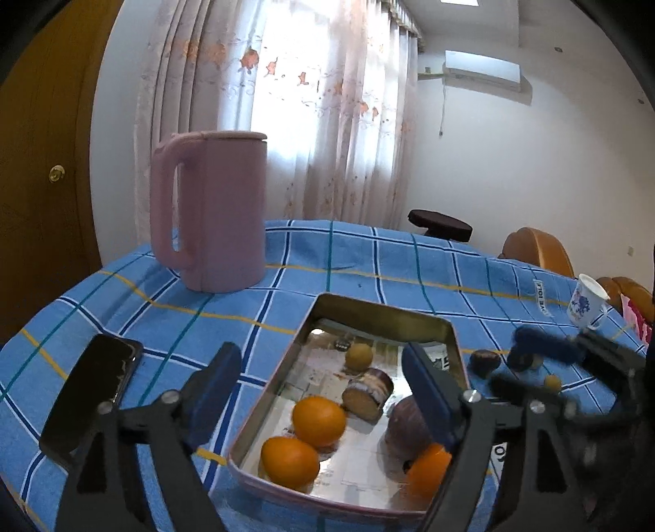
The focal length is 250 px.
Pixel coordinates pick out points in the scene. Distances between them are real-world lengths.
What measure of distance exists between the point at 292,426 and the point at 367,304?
5.64 inches

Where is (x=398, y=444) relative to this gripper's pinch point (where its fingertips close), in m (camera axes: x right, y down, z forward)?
(0.054, 0.078, 0.008)

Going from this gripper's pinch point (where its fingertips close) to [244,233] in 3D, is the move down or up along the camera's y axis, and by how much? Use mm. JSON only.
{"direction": "up", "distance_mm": 97}

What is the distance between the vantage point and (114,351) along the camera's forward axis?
0.183 m

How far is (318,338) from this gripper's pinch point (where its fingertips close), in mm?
135

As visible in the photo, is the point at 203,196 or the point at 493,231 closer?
the point at 203,196

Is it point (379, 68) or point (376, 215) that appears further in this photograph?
point (376, 215)

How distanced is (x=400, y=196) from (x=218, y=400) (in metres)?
2.543

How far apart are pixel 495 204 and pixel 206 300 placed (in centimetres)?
263.0

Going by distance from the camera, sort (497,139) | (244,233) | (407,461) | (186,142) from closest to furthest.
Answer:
(407,461) → (186,142) → (244,233) → (497,139)

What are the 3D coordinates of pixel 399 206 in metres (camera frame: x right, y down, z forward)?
(0.793, -0.735, 2.356)

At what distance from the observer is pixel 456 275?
0.406m

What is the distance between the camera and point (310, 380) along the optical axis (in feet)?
0.697

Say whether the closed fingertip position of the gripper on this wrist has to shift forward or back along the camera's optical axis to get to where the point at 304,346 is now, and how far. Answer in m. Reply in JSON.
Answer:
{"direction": "forward", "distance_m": 0.119}

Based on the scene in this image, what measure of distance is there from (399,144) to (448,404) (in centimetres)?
240.6

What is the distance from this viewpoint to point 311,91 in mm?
1049

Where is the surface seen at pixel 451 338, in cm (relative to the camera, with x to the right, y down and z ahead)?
(13.3, 6.0, 22.6)

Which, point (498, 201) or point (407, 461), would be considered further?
point (498, 201)

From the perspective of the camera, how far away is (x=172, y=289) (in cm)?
31.1

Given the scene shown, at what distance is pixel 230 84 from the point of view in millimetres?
721

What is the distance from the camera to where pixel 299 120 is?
1.086 m

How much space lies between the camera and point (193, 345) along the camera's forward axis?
0.224 meters

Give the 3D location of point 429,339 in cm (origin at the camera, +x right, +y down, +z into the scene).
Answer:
(12.1, 6.6, 25.4)

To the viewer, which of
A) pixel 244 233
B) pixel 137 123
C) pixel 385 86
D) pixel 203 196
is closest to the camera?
pixel 203 196

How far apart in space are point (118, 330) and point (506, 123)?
2.923m

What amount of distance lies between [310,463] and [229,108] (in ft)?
3.545

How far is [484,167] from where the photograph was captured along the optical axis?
1904mm
